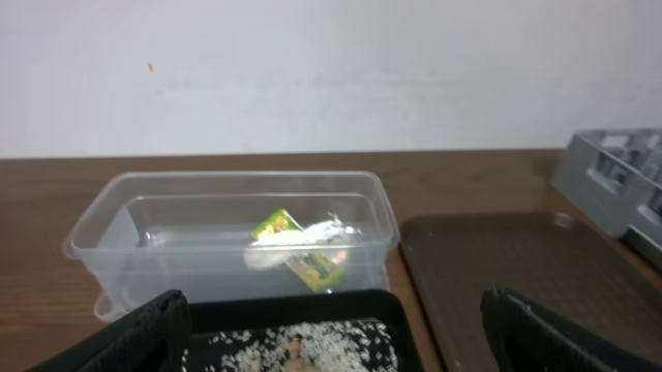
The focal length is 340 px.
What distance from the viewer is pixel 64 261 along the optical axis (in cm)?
41.5

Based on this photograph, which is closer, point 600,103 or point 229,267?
point 229,267

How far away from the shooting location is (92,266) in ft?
1.008

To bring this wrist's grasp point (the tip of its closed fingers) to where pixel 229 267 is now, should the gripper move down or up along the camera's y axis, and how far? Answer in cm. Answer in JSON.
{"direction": "down", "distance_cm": 4.4}

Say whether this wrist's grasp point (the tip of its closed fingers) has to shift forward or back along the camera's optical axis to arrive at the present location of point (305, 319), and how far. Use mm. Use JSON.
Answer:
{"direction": "forward", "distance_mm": 261}

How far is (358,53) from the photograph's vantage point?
567mm

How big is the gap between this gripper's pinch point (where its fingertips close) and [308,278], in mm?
256

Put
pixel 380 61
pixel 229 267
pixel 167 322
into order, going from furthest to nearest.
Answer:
1. pixel 380 61
2. pixel 229 267
3. pixel 167 322

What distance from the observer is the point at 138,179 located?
0.401 meters

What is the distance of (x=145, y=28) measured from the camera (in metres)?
0.507

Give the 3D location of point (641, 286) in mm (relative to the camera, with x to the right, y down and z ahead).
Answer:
(391, 128, 423)

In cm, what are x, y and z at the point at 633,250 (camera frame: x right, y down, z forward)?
(43.3, 9.3, 48.0)

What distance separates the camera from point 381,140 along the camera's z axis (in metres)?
0.667

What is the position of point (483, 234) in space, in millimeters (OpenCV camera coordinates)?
(220, 70, 492)

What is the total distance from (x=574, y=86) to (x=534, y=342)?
2.510ft

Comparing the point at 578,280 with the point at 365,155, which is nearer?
the point at 578,280

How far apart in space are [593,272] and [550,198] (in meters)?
0.169

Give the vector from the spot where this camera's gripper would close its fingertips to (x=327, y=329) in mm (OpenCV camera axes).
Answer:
(-6, 118, 261)

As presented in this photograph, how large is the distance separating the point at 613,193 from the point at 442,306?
339 mm

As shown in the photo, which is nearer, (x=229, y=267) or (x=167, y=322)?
(x=167, y=322)

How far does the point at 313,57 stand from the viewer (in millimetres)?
563

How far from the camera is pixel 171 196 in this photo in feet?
1.368

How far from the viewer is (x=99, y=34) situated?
1.652 feet

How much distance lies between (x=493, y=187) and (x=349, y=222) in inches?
11.96

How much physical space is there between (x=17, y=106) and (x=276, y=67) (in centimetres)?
43.0

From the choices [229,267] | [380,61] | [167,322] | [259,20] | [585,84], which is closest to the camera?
[167,322]

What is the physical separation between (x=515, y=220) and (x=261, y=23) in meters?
0.500
